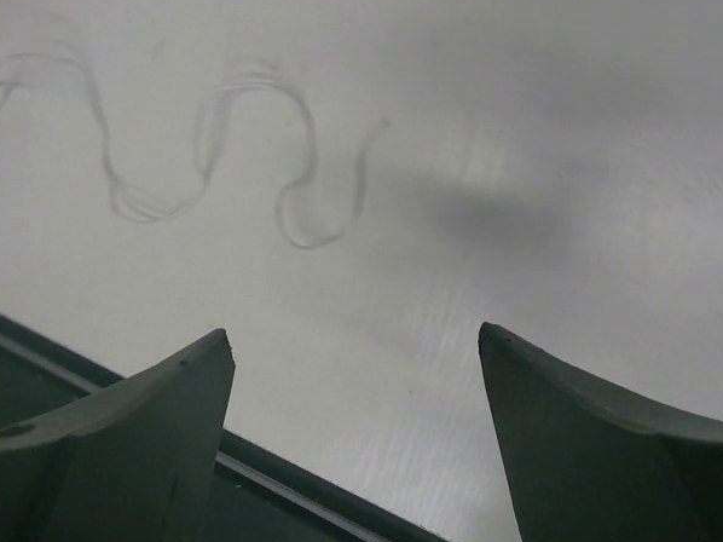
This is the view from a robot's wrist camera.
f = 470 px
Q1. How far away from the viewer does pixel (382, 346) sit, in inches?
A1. I'd estimate 10.4 in.

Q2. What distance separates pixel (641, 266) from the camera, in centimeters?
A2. Roughly 21.1 cm.

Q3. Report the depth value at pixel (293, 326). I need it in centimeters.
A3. 28.0 cm from the camera.

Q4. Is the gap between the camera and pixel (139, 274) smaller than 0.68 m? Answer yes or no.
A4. Yes.

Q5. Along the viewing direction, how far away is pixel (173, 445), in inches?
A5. I'd say 3.9 in.

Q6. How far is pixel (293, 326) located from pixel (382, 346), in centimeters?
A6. Just about 5.6 cm.

